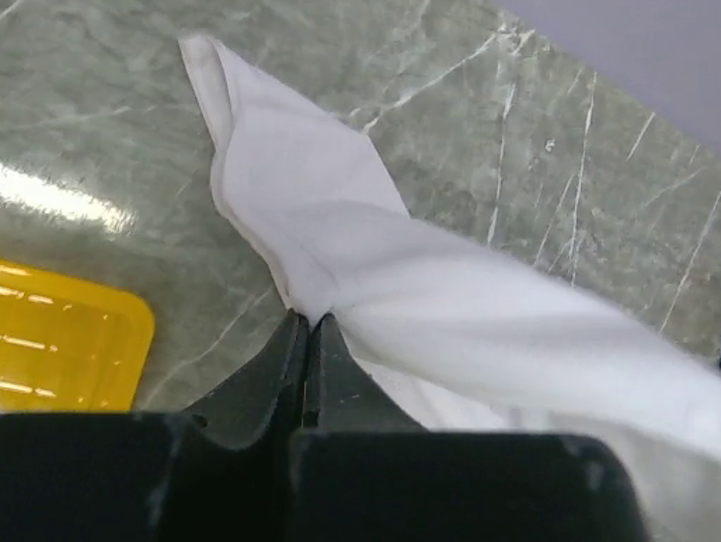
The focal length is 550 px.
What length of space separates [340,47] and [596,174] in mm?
288

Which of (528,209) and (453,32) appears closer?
(453,32)

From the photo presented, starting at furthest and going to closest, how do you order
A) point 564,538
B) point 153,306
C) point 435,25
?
point 435,25, point 153,306, point 564,538

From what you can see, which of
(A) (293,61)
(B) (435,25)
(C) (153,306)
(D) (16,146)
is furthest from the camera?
(B) (435,25)

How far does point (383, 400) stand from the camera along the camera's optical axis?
0.286 ft

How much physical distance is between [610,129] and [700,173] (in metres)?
0.15

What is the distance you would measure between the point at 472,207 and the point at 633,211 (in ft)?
0.68

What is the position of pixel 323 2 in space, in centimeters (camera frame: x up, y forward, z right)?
(19.7, 39.6, -2.7)

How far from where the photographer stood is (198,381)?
1.216 feet

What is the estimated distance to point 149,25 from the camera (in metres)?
0.34

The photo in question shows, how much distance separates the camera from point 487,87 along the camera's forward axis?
470mm

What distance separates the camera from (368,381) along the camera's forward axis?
9.5 centimetres

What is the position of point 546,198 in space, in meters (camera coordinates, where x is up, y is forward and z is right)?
(0.066, 0.508, 0.170)

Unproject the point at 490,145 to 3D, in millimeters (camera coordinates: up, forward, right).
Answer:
(108, 474, 111)

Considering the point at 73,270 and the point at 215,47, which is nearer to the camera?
the point at 73,270

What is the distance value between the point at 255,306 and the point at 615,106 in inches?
16.01

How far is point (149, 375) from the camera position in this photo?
1.165ft

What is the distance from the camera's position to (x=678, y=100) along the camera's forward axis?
21.59 inches

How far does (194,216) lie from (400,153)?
6.66 inches

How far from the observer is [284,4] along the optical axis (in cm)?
38.1

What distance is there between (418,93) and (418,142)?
0.128 ft

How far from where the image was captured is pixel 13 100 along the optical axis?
1.013 feet

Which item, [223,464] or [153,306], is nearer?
[223,464]
